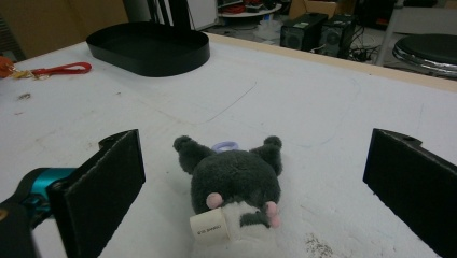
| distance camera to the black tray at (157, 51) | 47.8 cm |
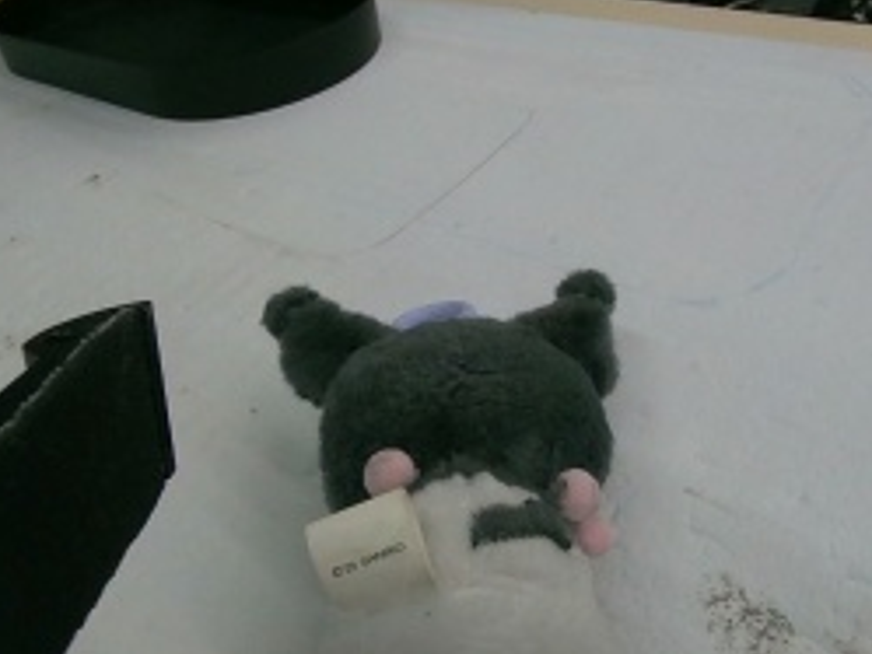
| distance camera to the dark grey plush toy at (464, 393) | 15.1 cm |
